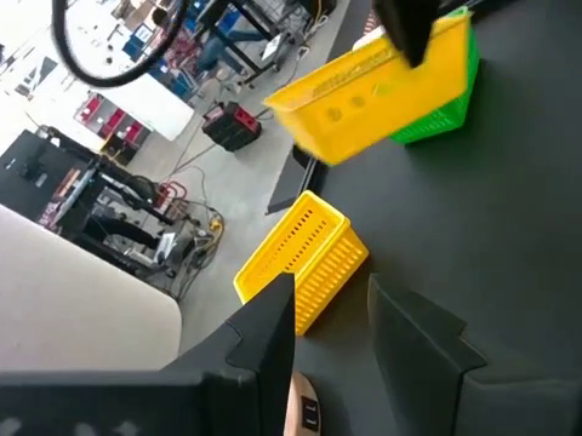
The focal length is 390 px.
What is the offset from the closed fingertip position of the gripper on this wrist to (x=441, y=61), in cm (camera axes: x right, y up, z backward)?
(9.0, 12.6, -15.3)

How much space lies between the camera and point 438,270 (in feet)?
1.30

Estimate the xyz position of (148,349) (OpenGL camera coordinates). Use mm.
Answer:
(-104, -96, -285)

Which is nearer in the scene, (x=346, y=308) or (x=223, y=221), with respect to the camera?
(x=346, y=308)

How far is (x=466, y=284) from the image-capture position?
0.37 metres

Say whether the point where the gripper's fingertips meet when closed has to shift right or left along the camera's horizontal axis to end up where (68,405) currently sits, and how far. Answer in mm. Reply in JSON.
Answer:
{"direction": "left", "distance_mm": 32}

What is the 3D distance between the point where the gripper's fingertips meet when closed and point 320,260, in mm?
350

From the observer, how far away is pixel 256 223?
9.489ft

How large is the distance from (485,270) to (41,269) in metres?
0.36

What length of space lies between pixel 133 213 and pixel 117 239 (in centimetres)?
31.8

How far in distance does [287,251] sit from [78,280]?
0.33 m

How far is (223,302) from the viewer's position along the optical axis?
2.58 meters

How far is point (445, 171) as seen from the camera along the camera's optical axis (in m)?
0.47

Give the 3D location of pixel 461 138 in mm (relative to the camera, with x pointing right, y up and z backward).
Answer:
(208, 97, -474)

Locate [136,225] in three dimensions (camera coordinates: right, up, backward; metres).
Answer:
(-1.503, -0.078, -3.839)

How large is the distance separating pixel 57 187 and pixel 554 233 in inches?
147.20

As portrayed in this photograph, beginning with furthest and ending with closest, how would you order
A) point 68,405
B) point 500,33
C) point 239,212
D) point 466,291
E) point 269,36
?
point 269,36 → point 239,212 → point 500,33 → point 466,291 → point 68,405

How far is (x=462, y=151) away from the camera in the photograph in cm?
46.1

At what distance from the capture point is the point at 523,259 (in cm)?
34.1

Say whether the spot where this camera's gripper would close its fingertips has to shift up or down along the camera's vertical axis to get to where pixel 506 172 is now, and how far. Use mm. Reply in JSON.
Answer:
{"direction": "up", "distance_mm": 67}

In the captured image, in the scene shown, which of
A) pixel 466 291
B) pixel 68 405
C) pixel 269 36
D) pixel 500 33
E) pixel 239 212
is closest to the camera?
pixel 68 405

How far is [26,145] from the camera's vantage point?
323.7 cm

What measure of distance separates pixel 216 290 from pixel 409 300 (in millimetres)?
2761

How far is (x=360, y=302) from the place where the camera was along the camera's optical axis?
0.46 meters

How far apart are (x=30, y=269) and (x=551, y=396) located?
281 mm

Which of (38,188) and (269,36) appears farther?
(269,36)

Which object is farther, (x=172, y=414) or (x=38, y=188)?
(x=38, y=188)
